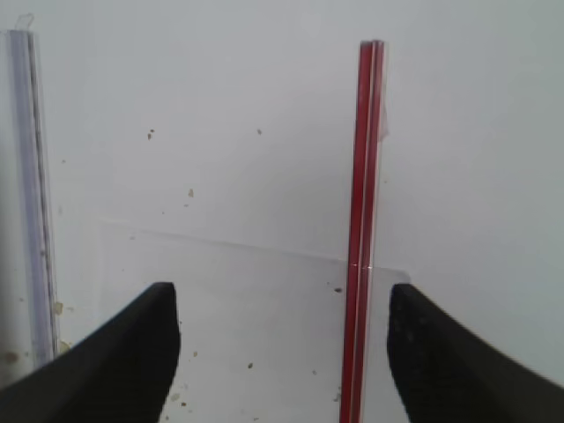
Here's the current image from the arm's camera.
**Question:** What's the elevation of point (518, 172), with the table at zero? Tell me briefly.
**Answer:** Measured up from the table, point (518, 172) is at 0 mm.

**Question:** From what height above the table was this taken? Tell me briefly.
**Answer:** The camera is 204 mm above the table.

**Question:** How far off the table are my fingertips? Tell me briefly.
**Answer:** The tool tip's height over the table is 93 mm.

